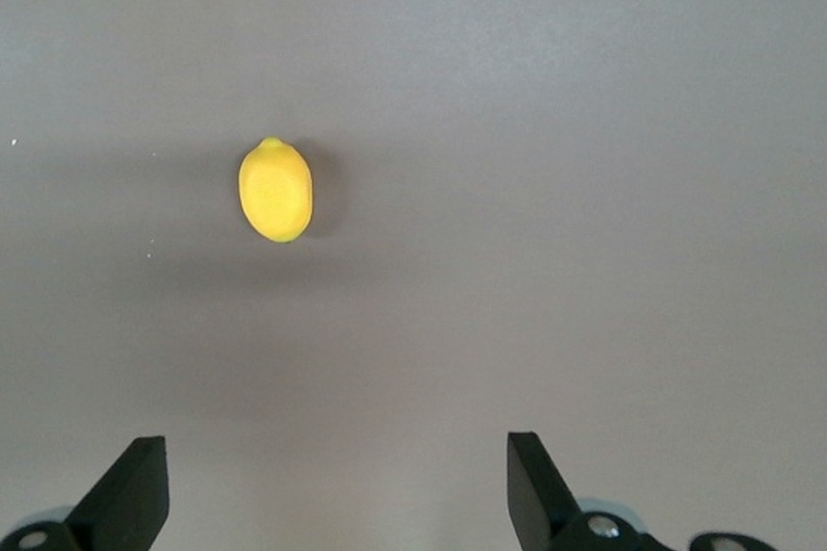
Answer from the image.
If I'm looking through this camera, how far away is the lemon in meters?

0.481

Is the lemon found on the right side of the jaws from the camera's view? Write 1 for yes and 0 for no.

0

